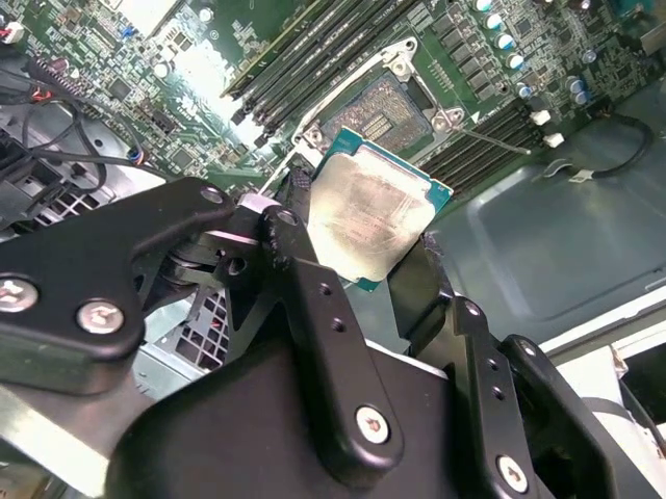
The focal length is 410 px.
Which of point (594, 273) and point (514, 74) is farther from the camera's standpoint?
point (514, 74)

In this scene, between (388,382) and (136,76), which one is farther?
(136,76)

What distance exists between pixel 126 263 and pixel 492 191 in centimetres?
28.5

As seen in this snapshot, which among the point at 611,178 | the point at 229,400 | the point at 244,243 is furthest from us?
the point at 611,178

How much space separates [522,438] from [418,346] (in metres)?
0.046

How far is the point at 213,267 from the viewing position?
105 mm

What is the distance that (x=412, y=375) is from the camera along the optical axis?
0.286ft

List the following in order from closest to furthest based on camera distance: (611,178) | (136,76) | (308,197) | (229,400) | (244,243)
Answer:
(229,400) → (244,243) → (308,197) → (611,178) → (136,76)

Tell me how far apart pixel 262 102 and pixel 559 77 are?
191 millimetres

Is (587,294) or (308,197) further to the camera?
(587,294)

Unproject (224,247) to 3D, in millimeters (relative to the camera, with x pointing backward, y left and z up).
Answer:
(-104, 27, 0)

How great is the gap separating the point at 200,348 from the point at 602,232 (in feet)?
0.942

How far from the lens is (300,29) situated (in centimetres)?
24.6

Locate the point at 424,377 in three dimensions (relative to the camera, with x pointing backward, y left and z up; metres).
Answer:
(-0.088, -0.020, -0.028)

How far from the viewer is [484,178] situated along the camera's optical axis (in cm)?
30.1

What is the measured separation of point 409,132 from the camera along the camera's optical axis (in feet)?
0.923

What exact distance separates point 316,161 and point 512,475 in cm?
24.2

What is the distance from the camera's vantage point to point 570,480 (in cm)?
8.6

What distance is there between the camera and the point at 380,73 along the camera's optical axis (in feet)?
0.854

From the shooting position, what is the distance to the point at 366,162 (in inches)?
5.29

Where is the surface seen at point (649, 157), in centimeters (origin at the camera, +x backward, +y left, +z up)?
(-22.9, -17.9, 5.1)

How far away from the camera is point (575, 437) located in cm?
8.9
